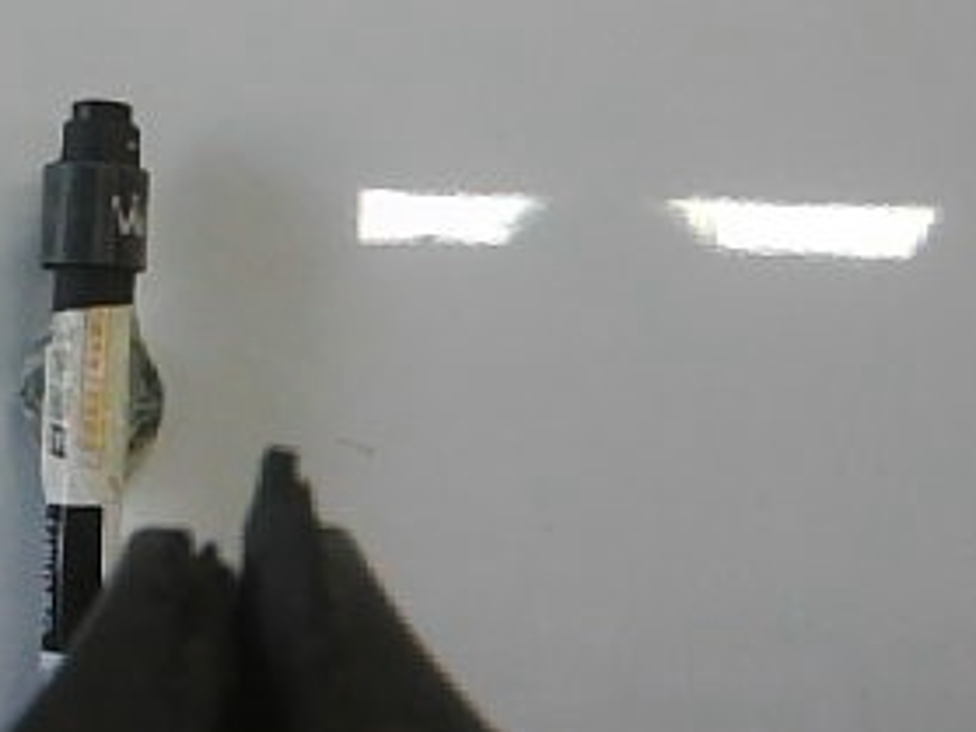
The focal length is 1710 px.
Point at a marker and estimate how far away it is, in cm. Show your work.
Position in the image: (92, 187)
Endpoints: (44, 381), (128, 382)
Apparent size = sqrt((128 - 44)**2 + (382 - 381)**2) = 84 px
Real size ~ 1.7 cm
Depth = focal length * real size / apparent size = 1710 * 1.7 / 84 = 34.6 cm
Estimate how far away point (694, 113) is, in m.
0.367
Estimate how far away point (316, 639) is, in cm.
10.2
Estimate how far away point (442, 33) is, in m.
0.368
